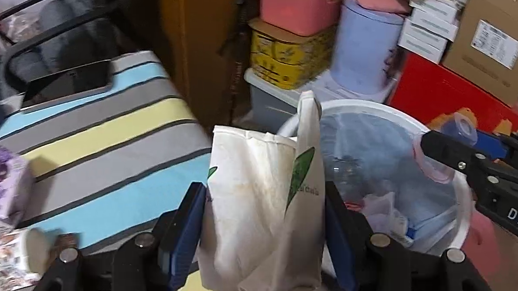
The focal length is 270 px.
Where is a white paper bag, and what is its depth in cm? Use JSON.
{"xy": [260, 246], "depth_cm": 9.3}
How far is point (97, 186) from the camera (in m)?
0.216
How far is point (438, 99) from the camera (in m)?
0.594
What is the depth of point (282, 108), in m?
0.835
